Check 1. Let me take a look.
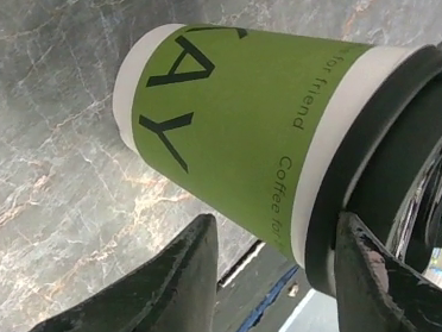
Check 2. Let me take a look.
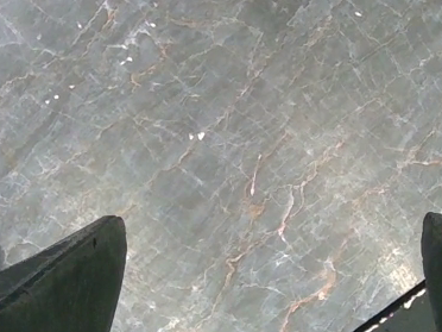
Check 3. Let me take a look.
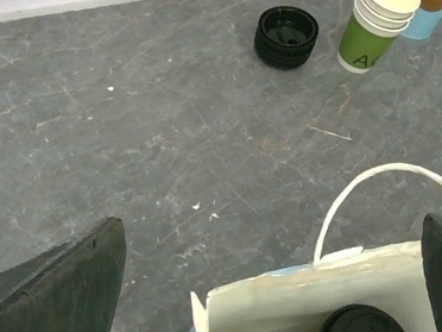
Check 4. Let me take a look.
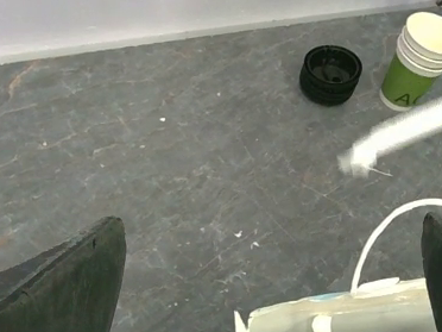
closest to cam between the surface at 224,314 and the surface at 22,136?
The surface at 224,314.
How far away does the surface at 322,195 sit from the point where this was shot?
Roughly 27.8 in from the viewpoint.
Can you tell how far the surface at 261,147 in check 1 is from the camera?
Somewhere near 6.1 in.
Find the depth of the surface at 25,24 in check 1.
About 6.3 in.
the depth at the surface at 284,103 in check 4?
I'd estimate 31.1 in.
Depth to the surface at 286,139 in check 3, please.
Depth: 28.1 in.
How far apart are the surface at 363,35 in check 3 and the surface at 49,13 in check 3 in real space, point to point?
Best guess: 17.7 in.
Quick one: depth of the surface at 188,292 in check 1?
Approximately 3.9 in.
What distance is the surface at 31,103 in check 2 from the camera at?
15.7 in, roughly.
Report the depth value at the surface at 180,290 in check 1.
That's 3.6 in.
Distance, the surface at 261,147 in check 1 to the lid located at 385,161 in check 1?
Straight line: 1.5 in.
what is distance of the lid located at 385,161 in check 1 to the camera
Estimated at 5.5 in.
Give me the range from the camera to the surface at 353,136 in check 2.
I'd estimate 16.5 in.
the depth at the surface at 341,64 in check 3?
I'd say 31.9 in.
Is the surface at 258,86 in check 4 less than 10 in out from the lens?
no
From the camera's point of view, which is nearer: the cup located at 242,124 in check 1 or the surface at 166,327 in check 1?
The surface at 166,327 in check 1 is closer.
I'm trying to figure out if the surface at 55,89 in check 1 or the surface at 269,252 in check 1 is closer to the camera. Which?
The surface at 55,89 in check 1, I think.
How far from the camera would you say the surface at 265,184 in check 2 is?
That's 16.4 in.
